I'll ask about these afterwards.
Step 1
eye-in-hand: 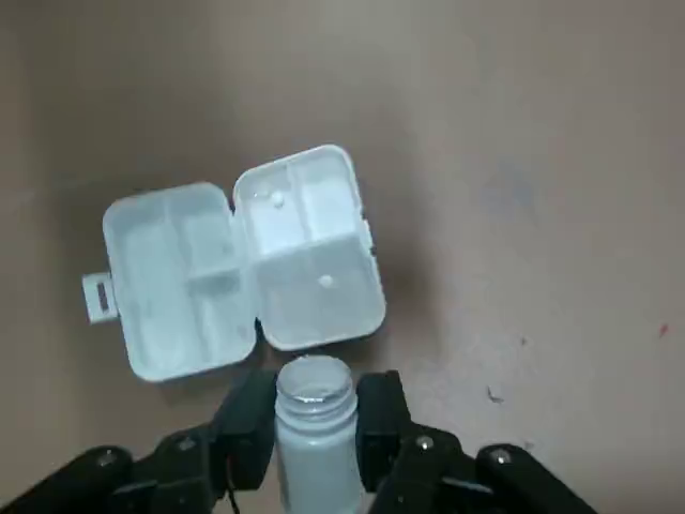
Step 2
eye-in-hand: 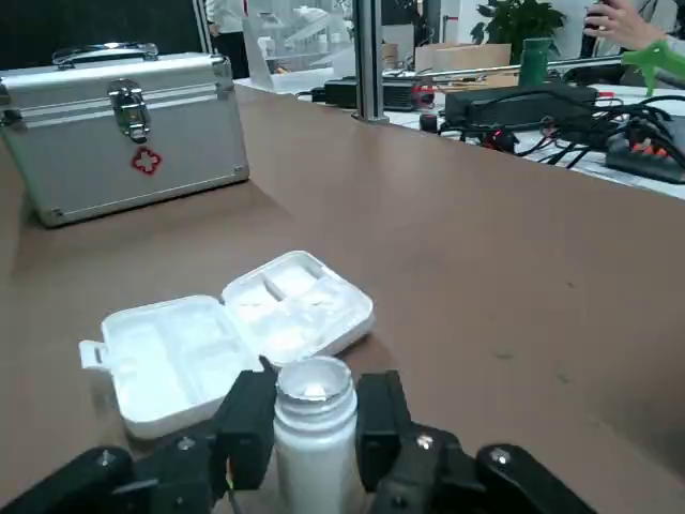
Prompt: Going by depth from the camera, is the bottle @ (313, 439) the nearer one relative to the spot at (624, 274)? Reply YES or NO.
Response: YES

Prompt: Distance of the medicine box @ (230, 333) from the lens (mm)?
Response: around 267 mm

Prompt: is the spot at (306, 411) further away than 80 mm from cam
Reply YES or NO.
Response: YES

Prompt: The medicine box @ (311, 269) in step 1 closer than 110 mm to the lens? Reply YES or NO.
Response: NO

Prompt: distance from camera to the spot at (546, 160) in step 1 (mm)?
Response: around 244 mm

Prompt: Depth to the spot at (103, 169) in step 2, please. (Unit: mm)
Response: around 467 mm

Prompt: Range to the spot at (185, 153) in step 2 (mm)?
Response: around 506 mm

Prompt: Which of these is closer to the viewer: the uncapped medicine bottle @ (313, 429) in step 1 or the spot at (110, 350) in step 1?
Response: the uncapped medicine bottle @ (313, 429) in step 1

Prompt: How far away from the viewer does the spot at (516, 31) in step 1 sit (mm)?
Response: around 248 mm

